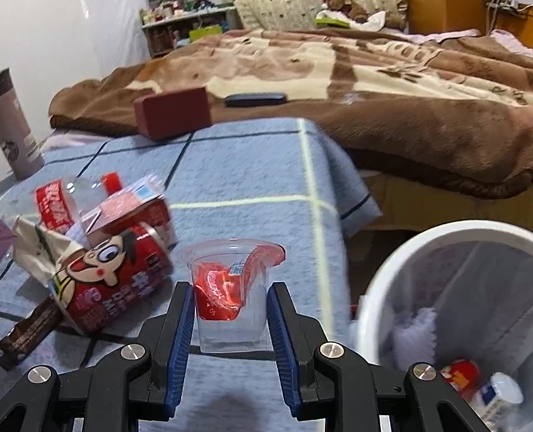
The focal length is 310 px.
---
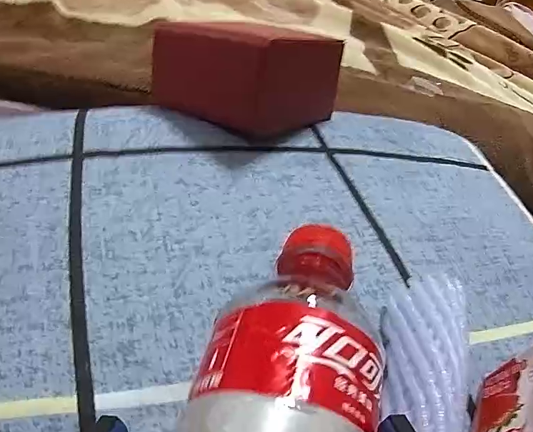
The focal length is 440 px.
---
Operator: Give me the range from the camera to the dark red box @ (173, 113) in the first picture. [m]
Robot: Approx. 0.423 m
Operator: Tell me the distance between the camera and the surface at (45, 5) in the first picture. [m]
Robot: Approx. 1.034 m
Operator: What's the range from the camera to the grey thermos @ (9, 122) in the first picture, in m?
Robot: Approx. 0.365 m
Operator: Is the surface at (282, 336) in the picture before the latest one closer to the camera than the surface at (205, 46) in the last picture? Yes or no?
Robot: Yes
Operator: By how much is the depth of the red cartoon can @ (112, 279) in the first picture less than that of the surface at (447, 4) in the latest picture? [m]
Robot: 1.355 m
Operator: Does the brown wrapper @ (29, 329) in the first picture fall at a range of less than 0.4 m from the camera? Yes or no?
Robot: Yes
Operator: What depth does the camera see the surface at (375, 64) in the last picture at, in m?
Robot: Approx. 0.653 m
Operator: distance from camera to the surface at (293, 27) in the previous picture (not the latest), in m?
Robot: Approx. 2.240 m
